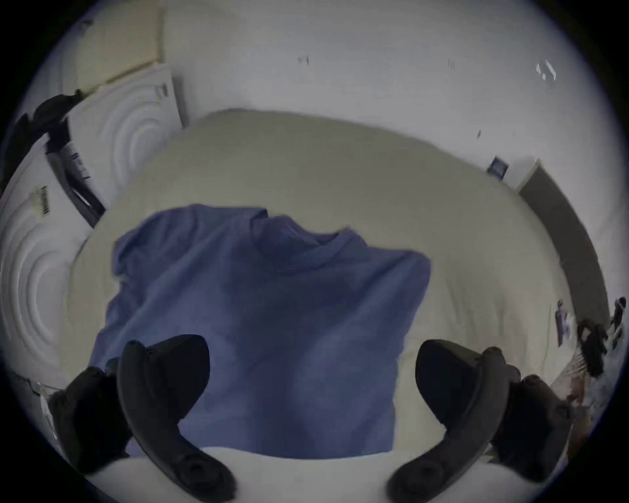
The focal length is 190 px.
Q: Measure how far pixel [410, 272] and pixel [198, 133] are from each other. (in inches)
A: Measured point to point, pixel [410, 272] and pixel [198, 133] are 30.4 inches apart.
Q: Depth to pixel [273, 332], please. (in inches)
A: The camera is separated from pixel [273, 332] by 8.1 inches.
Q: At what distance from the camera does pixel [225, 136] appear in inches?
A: Measured from the camera, pixel [225, 136] is 18.9 inches away.
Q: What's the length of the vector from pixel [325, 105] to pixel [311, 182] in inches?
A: The estimated distance from pixel [311, 182] to pixel [325, 105] is 24.4 inches.
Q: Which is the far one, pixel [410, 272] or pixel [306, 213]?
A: Of pixel [410, 272] and pixel [306, 213], the more distant from the viewpoint is pixel [306, 213].
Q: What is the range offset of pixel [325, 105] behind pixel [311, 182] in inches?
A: The depth of pixel [325, 105] exceeds that of pixel [311, 182] by 12.3 inches.
